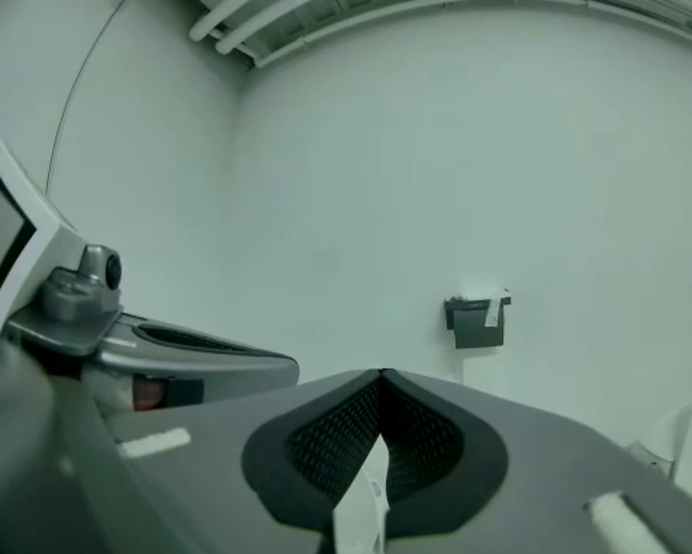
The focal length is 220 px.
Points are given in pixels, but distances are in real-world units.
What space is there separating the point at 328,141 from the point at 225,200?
666 millimetres

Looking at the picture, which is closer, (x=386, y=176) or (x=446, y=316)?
(x=446, y=316)

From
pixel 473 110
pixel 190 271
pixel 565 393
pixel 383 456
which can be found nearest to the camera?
pixel 565 393

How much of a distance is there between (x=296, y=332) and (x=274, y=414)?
0.842 metres

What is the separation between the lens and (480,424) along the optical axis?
0.185ft

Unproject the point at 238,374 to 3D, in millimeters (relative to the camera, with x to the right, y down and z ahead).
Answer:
(-48, 43, 91)

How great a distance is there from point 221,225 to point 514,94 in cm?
146.3

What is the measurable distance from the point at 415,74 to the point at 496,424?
111.0 cm

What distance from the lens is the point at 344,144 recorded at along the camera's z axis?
2.640ft

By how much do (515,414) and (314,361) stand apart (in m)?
0.849

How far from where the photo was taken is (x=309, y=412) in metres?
0.072

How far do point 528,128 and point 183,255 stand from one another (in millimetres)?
1482

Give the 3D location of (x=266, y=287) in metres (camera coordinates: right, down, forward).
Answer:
(-0.348, 0.048, 0.954)

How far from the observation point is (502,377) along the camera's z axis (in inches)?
19.79

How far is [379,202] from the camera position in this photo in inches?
28.90

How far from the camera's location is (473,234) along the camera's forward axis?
1.948 ft

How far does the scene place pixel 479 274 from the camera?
585 mm

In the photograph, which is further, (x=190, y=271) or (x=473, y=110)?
(x=190, y=271)

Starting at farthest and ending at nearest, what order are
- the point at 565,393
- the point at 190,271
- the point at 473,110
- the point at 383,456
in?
the point at 190,271 → the point at 383,456 → the point at 473,110 → the point at 565,393

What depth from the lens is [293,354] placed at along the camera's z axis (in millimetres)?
881

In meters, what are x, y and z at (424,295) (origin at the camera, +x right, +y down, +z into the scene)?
(0.245, 0.059, 0.661)

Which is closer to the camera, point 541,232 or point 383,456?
point 541,232

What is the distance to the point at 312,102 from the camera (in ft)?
2.949
